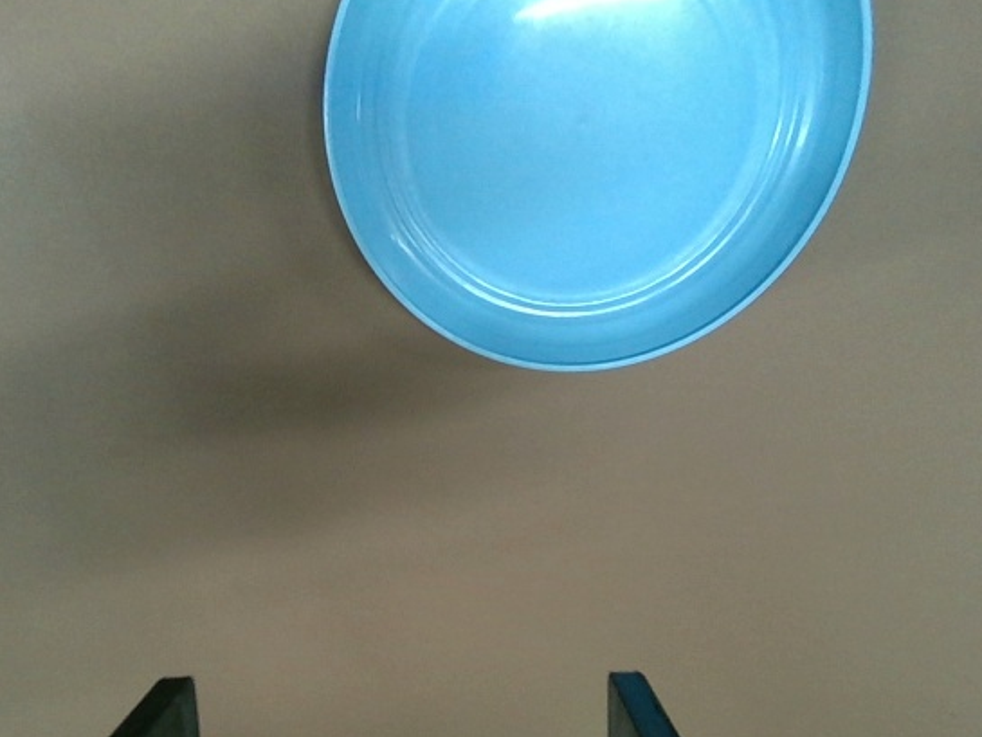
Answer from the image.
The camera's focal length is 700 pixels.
Q: Determine, in the wrist camera frame, whether the TCP must shift up or down to point straight at the blue plate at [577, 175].
A: Up
Q: Measured only along the gripper's pointing direction, how far away from the fingertips is the blue plate, in millimeters?
A: ~138 millimetres
Q: In which direction and by how much should the end effector translate sideways to align with the blue plate, in millimeters?
A: 64 millimetres right
